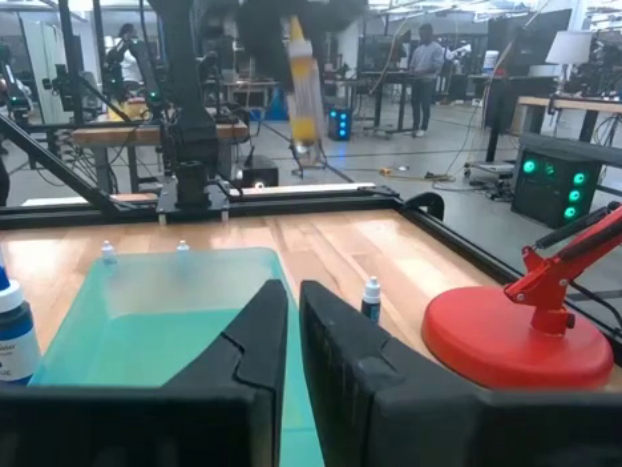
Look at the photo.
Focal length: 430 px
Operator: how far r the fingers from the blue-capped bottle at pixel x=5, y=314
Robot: Estimated at 0.241 metres.
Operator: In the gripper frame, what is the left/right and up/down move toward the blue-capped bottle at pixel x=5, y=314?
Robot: Move the gripper 0.169 metres to the left and 0.087 metres down.
